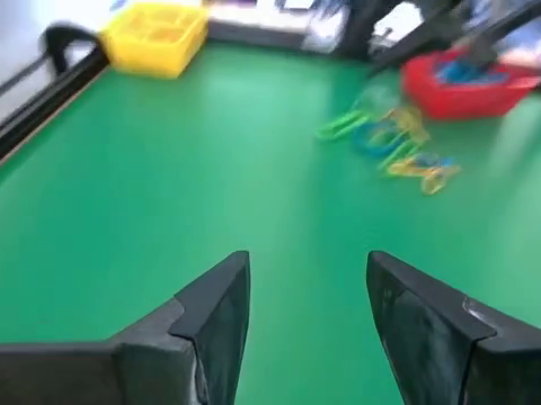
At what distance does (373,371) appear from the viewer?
0.828 ft

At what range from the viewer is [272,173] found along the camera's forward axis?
0.393 m

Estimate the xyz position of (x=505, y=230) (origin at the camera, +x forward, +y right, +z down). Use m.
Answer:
(0.359, 0.235, 0.028)

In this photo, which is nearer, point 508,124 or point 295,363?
point 295,363

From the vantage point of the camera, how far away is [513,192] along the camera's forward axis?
40.2cm

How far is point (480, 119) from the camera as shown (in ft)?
1.669

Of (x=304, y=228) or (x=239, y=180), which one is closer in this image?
(x=304, y=228)

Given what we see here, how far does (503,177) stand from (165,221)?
0.381 m

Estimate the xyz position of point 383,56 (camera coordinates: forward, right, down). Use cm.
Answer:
(34.8, 10.9, -14.0)

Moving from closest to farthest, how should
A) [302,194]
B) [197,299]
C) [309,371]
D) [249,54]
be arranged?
[197,299]
[309,371]
[302,194]
[249,54]

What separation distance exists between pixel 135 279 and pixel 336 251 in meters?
0.171

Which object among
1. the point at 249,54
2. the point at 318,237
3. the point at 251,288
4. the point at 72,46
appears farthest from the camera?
the point at 249,54

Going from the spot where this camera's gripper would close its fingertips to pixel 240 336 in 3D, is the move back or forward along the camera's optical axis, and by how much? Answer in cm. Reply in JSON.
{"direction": "back", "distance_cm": 1.9}

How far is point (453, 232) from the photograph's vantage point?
352 mm

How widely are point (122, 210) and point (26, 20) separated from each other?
2.960m

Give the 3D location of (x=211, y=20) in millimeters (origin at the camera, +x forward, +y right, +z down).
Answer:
(634, -102, -315)

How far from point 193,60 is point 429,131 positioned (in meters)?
0.366

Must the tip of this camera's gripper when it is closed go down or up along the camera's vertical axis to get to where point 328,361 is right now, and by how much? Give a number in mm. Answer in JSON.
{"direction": "down", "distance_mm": 92}

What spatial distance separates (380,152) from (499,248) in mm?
162

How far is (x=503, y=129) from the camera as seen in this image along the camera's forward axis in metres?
0.494

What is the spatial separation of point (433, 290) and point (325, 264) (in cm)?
24.1

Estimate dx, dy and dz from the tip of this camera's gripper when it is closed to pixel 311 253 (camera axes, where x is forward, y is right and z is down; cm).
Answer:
(21.3, 2.5, 2.5)

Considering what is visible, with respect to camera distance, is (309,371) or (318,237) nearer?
(309,371)

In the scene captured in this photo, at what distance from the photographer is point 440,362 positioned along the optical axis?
67mm

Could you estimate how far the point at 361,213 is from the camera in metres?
0.361

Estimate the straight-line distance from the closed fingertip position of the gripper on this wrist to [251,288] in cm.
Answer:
19.3

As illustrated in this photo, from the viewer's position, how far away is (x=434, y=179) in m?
0.403
